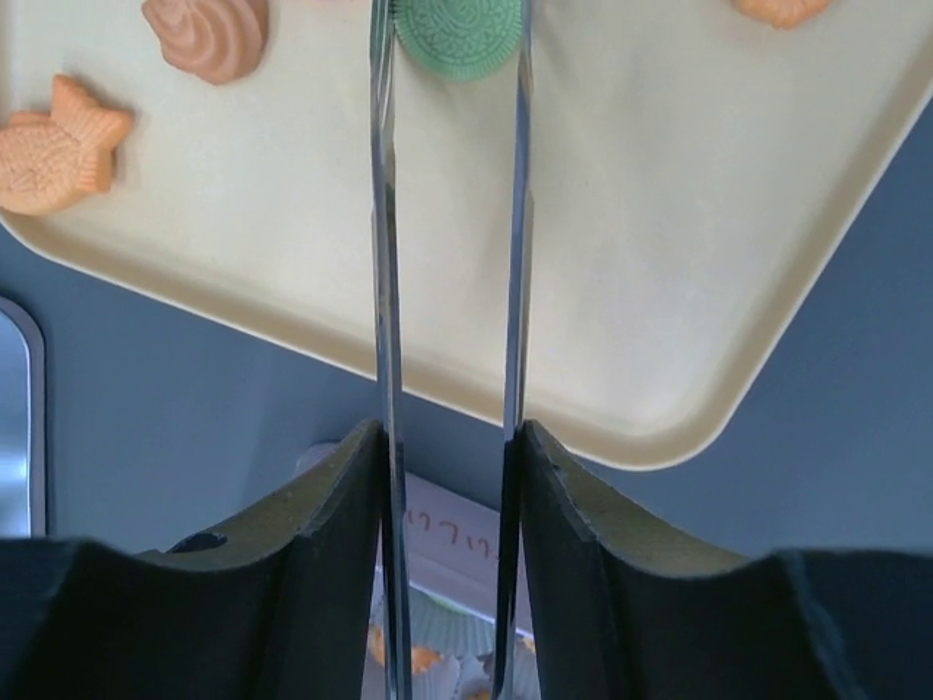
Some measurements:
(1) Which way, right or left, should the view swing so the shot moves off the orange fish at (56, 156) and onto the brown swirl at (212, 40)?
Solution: right
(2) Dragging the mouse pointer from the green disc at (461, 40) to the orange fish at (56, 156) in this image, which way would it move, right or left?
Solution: left
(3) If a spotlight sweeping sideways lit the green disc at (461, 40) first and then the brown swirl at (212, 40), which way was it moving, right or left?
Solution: left
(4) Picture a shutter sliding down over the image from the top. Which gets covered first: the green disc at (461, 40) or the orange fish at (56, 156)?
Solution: the green disc
